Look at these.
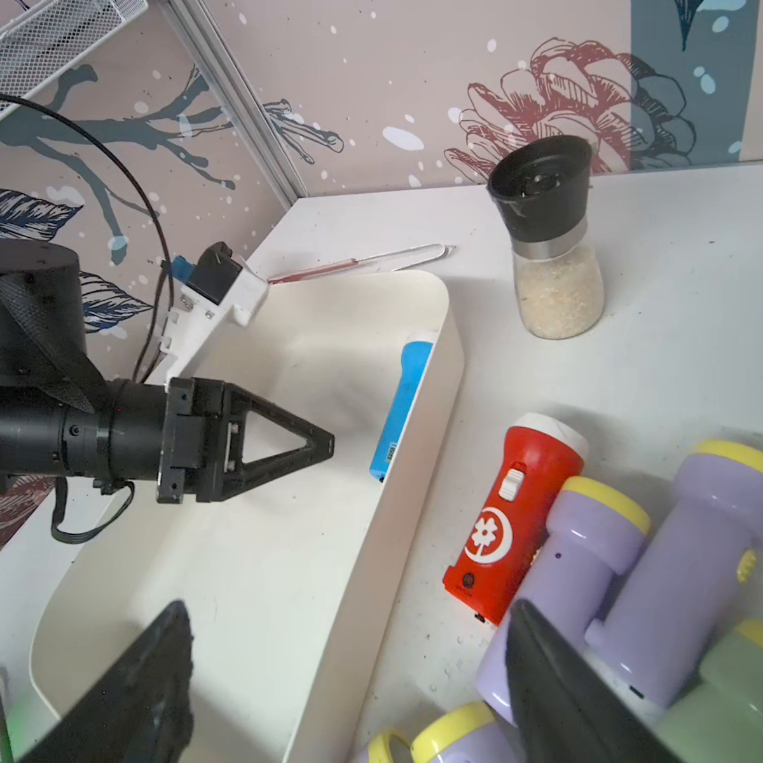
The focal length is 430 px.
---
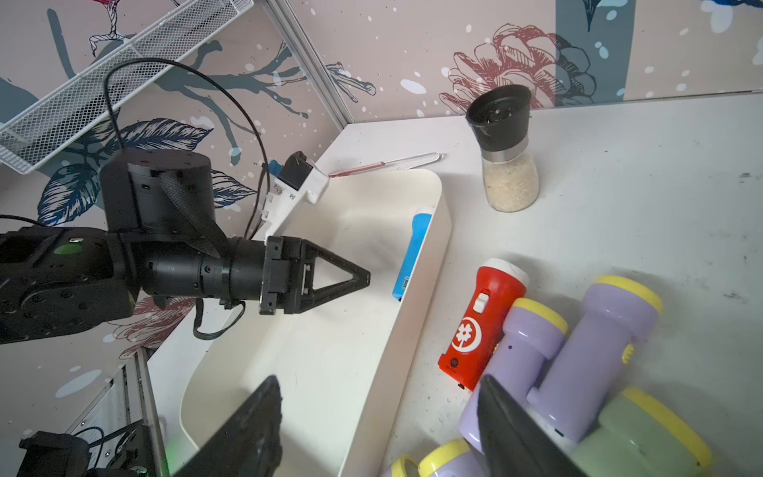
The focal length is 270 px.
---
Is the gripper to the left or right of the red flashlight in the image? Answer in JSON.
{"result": "left"}
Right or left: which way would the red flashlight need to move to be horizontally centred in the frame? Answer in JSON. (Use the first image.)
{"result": "left"}
